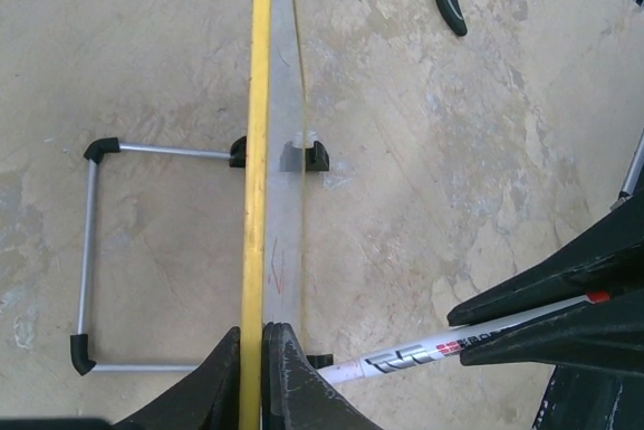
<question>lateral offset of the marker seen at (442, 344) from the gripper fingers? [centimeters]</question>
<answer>6.8 cm right</answer>
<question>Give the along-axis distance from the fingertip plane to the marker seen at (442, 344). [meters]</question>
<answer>about 0.017 m</answer>
